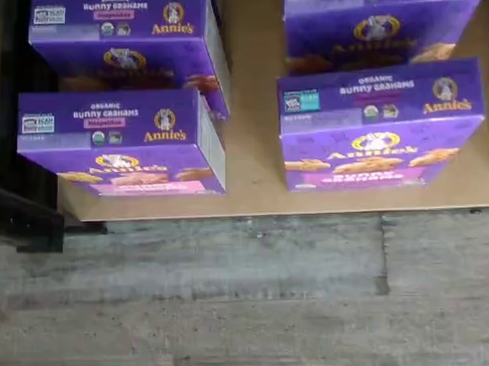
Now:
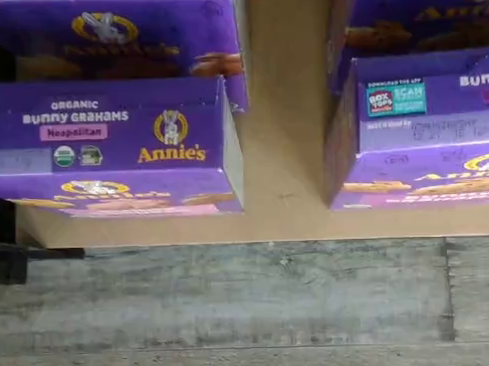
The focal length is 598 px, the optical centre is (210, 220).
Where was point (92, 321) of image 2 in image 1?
[112, 282]
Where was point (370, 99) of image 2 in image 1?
[286, 102]
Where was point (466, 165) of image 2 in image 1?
[353, 145]
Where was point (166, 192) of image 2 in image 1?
[164, 166]
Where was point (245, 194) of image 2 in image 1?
[227, 180]
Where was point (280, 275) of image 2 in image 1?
[256, 246]
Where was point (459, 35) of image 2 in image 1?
[365, 63]
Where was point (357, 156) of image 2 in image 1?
[280, 137]
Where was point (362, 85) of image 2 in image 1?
[281, 93]
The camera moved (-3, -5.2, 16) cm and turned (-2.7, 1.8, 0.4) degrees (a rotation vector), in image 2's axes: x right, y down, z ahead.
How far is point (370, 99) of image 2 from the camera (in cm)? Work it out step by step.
Match in image 1: (286, 102)
Lens distortion: small
With the camera's turn undone = (286, 102) rotated by (2.7, -1.8, -0.4) degrees = (267, 72)
Shift in x = 267 - 370 = -103 px
Pixels from centre = 267 - 210 = 57 px
Depth = (focal length × move right - pixels from centre × move ahead) / shift = (598 × (-3) - 57 × 16) / (-103) = (-1794 - 912) / (-103) = -2706 / (-103) = 26.3 cm
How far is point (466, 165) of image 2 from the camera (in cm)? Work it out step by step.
Match in image 1: (353, 145)
Lens distortion: small
With the camera's turn undone = (353, 145) rotated by (2.7, -1.8, -0.4) degrees = (334, 116)
Shift in x = 334 - 466 = -132 px
Pixels from centre = 334 - 210 = 124 px
Depth = (focal length × move right - pixels from centre × move ahead) / shift = (598 × (-3) - 124 × 16) / (-132) = (-1794 - 1984) / (-132) = -3778 / (-132) = 28.6 cm
